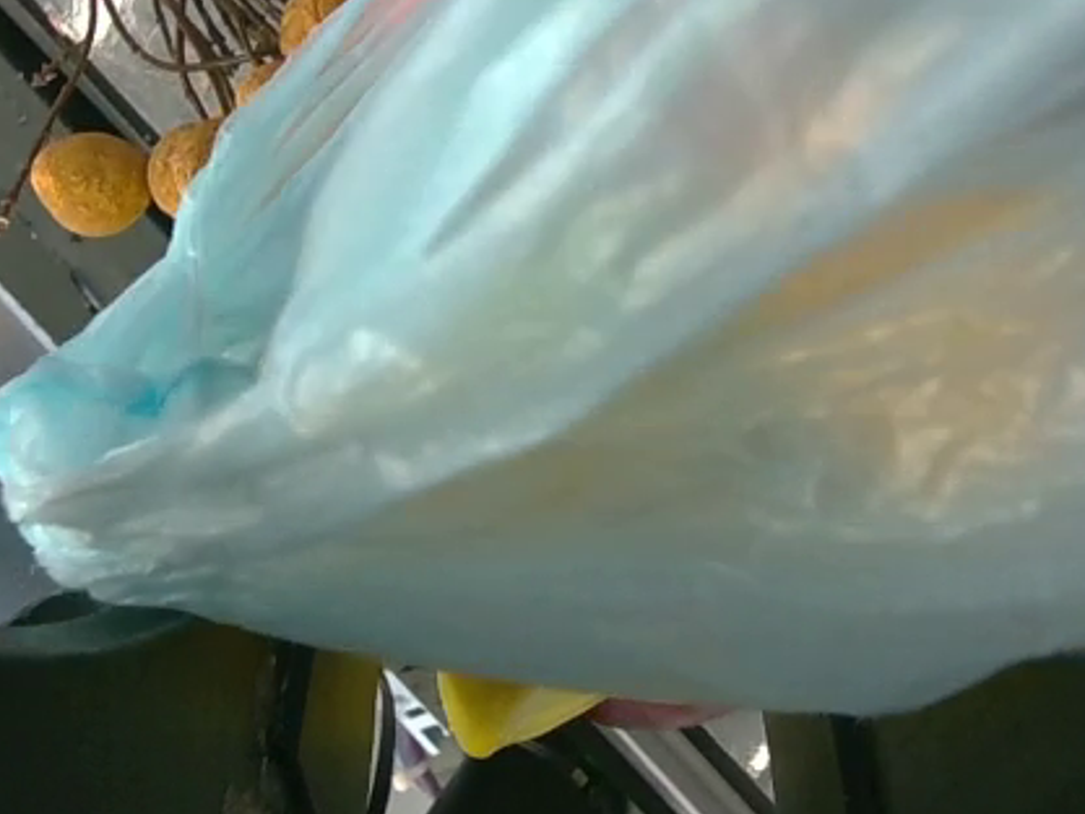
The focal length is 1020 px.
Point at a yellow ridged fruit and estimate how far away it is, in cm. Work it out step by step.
Pixel: (87, 175)
Endpoints: (91, 133), (91, 235)
Apparent span = 235 - 133 = 102 px
Actual span: about 2.2 cm
Distance = focal length * actual span / apparent span = 1020 * 2.2 / 102 = 22.0 cm
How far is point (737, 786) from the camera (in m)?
0.378
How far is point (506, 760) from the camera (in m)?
0.383
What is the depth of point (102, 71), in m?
0.342
